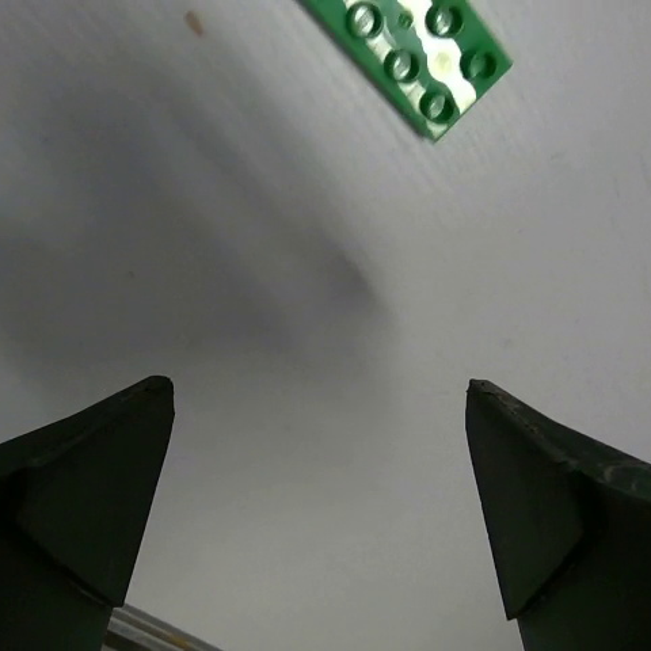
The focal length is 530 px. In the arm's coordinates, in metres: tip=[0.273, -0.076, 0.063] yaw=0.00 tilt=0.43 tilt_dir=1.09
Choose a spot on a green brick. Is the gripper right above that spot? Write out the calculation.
Green brick: pixel (429, 53)
Going straight down, the gripper lands at: (292, 307)
Offset right in the picture ≈ 0.041 m
Offset up in the picture ≈ 0.083 m
Picture right, in the arm's axes = (cos(yaw), sin(yaw)) = (cos(0.00), sin(0.00)) = (1.000, 0.000)
Picture up, in the arm's axes = (-sin(yaw), cos(yaw)) = (0.000, 1.000)
Move = offset right · picture right + offset up · picture up = 0.041 · (1.000, 0.000) + 0.083 · (0.000, 1.000) = (0.041, 0.083) m
Target = tip + move = (0.273, -0.076) + (0.041, 0.083) = (0.314, 0.007) m
Length of the move = √(0.041² + 0.083²) = 0.093 m
Lined up (within 0.02 m)? 0.093 ≥ 0.02, so no
